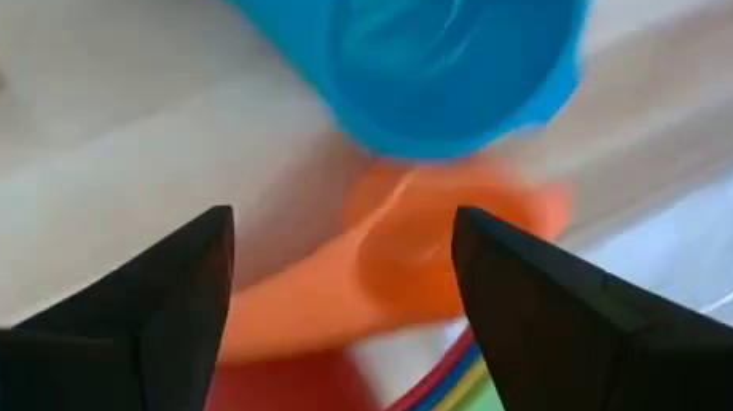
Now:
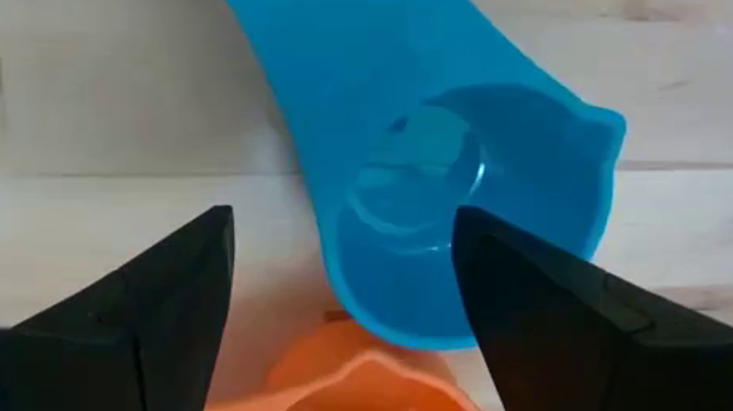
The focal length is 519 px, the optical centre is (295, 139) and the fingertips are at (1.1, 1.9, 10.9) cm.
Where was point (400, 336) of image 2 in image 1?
[430, 153]
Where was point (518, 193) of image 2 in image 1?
[503, 2]
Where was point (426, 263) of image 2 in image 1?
[440, 80]
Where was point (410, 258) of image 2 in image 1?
[424, 82]
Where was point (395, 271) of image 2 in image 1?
[411, 100]
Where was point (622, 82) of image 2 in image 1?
out of view
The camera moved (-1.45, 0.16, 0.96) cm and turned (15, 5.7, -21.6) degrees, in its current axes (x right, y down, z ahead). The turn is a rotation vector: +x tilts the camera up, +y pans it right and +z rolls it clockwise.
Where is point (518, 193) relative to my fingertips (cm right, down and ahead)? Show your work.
Same point in image 1: (503, 2)
Lens distortion: small
Without the rotation = (503, 2) rotated by (-15, -5.7, 21.6) degrees = (452, 212)
Disparity in x = 452 - 518 = -66 px
Pixels from centre = 452 - 295 = 157 px
Depth = (focal length * move right - pixels from centre * move ahead) / disparity = (519 * (-1.45) - 157 * 0.96) / (-66) = (-752.55 - 150.72) / (-66) = -903.27 / (-66) = 13.7 cm
Right of the camera = (x - centre x) * depth / focal length = (518 - 295) * 13.7 / 519 = 5.9 cm
Down from the camera = (y - centre y) * depth / focal length = (193 - 139) * 13.7 / 519 = 1.4 cm
Offset = (right, down, depth) - fingertips = (5.9, 1.4, 13.7) - (1.1, 1.9, 10.9) = (4.8, -0.5, 2.8) cm
Between the fingers? no
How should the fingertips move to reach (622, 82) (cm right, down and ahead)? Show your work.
Same point in image 1: out of view, so can't triangulate
Estimated depth ≈ 14.9 cm
Right of the camera = (x - centre x) * depth / focal length = (622 - 295) * 14.9 / 519 = 9.4 cm
Down from the camera = (y - centre y) * depth / focal length = (82 - 139) * 14.9 / 519 = -1.6 cm
Offset = (right, down, depth) - fingertips = (9.4, -1.6, 14.9) - (1.1, 1.9, 10.9) = (8.3, -3.5, 4.0) cm
Between the fingers? no
